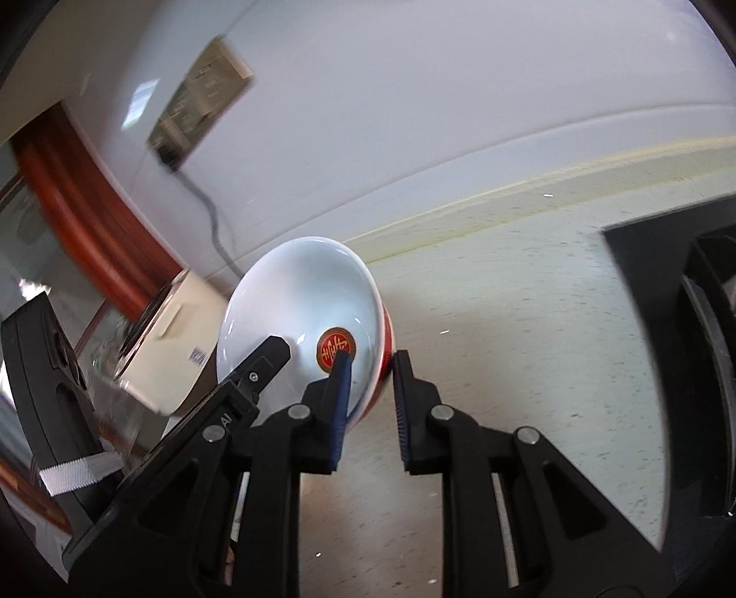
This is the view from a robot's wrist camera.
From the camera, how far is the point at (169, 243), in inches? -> 20.7 in.
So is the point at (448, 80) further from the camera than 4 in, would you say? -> yes
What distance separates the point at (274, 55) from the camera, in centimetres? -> About 21.8 cm from the camera.
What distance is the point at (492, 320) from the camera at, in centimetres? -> Roughly 23.4 cm.
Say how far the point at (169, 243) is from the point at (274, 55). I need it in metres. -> They're about 0.501 m apart.
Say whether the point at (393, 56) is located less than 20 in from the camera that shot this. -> yes
